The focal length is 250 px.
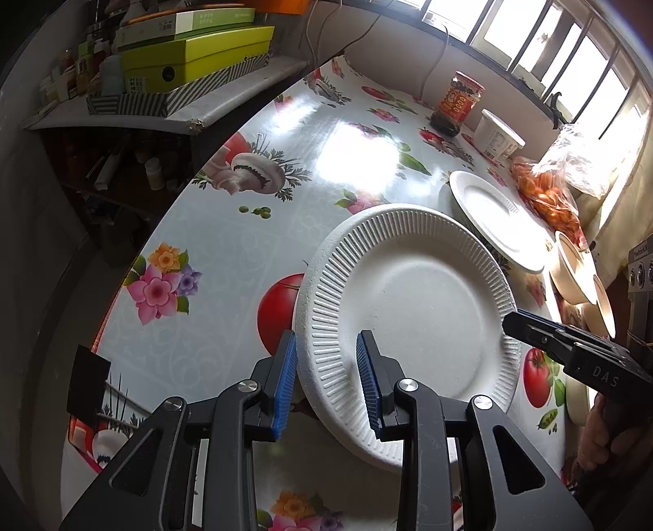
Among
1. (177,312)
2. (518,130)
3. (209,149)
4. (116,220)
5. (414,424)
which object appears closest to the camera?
(414,424)

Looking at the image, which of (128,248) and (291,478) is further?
(128,248)

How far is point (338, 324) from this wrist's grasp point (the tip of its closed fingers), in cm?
1.1

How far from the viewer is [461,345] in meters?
0.15

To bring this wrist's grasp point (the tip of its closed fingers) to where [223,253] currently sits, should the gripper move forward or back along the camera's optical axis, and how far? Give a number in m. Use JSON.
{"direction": "forward", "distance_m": 0.033}

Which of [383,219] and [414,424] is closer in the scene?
[414,424]

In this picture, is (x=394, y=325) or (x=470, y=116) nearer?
(x=394, y=325)

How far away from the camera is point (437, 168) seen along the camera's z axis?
30.5 centimetres

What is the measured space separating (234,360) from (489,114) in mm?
635

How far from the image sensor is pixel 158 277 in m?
0.14

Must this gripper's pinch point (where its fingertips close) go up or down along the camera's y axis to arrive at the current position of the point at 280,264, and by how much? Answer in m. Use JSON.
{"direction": "up", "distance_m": 0.042}

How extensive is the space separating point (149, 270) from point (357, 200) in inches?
7.18

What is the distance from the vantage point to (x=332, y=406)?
0.11 meters

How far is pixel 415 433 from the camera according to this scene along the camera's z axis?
0.06m

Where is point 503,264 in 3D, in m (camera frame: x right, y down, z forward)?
(0.209, -0.012, 0.241)

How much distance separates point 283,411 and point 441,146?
1.436 feet

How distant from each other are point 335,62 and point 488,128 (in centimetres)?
34.8

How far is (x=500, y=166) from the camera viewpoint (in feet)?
1.44

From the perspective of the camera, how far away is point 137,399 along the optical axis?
0.339 feet

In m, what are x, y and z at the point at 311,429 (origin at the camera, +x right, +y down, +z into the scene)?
(-0.008, 0.089, 0.124)

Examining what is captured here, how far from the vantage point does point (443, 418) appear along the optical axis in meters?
0.06

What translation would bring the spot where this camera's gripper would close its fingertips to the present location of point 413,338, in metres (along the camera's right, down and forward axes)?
(0.055, 0.005, 0.014)

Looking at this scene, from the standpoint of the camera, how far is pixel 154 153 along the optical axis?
50.8 cm

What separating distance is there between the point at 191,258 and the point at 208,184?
0.07m

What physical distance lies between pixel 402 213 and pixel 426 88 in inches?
23.75

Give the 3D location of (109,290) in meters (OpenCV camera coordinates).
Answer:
(-0.775, 0.058, 0.652)

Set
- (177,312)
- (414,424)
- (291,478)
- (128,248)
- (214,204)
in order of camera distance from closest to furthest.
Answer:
(414,424) → (291,478) → (177,312) → (214,204) → (128,248)
